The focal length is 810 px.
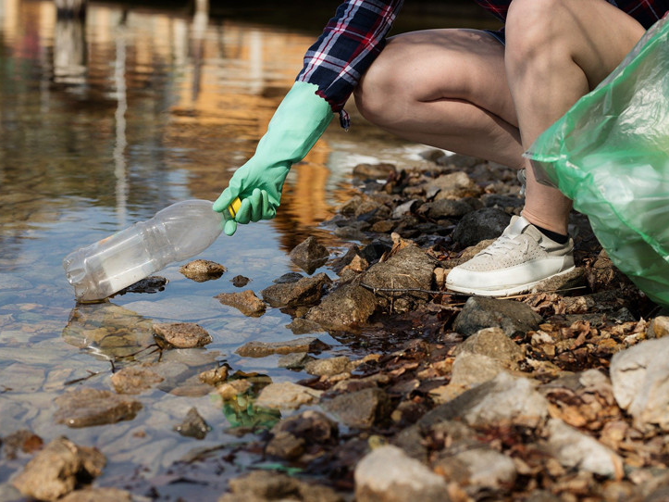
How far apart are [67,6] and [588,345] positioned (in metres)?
15.5

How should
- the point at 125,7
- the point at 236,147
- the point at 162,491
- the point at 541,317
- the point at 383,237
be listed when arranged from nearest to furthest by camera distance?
1. the point at 162,491
2. the point at 541,317
3. the point at 383,237
4. the point at 236,147
5. the point at 125,7

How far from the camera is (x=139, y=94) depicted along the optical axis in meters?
7.00

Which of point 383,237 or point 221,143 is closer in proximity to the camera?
point 383,237

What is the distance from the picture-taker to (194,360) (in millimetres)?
2208

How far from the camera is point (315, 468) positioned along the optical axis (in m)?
1.65

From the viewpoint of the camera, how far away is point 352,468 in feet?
5.33

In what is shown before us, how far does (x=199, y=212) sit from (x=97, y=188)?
119 cm

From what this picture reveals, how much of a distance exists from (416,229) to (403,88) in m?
0.80

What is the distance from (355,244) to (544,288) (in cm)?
100

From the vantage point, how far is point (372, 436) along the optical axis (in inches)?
69.0

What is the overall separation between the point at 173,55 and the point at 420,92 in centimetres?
813

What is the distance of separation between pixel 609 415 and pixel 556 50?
1134 millimetres

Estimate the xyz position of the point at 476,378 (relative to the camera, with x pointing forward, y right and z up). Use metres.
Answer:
(1.97, 0.35, -0.31)

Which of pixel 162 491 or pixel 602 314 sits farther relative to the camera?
pixel 602 314

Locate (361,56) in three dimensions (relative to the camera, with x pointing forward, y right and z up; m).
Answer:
(2.83, 0.09, 0.68)

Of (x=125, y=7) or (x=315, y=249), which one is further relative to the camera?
(x=125, y=7)

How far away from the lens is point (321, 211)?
12.8 ft

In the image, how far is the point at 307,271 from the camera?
9.94 ft

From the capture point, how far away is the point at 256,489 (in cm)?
150

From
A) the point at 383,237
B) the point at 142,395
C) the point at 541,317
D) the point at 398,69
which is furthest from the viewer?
the point at 383,237

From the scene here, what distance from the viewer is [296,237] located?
136 inches

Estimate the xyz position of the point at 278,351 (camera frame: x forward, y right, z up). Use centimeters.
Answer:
(227, -16, -28)
